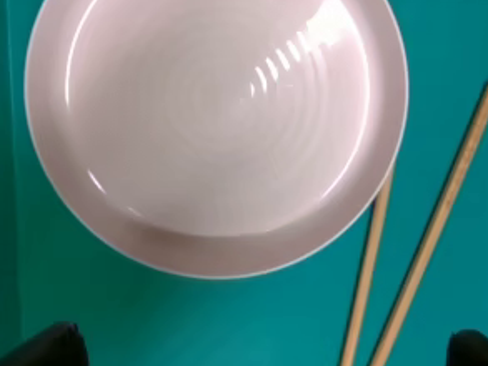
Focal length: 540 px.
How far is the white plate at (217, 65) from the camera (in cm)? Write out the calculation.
Actual size ≈ 18.6 cm
Edges: (45, 1), (387, 172)
Apparent size = sqrt((387 - 45)^2 + (172 - 1)^2) = 382 px
Depth = focal length * actual size / apparent size = 540 * 18.6 / 382 = 26.3 cm
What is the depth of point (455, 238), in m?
0.311
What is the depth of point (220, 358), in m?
0.311
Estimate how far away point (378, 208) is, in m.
0.299
